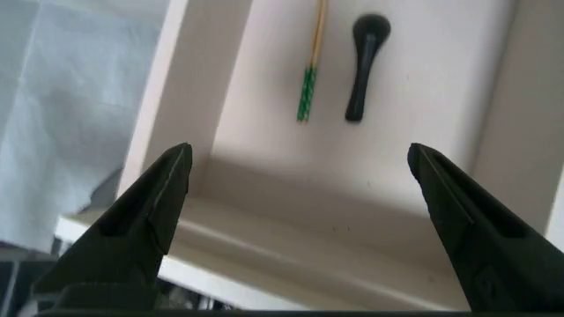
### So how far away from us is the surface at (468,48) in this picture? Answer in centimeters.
35.4 centimeters

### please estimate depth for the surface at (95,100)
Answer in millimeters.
935 millimeters

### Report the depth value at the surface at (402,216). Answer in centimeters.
36.0 centimeters

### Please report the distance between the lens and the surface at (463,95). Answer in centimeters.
35.2 centimeters

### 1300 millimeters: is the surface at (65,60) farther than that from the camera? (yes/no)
No

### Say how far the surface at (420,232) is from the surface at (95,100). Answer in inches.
39.9 inches

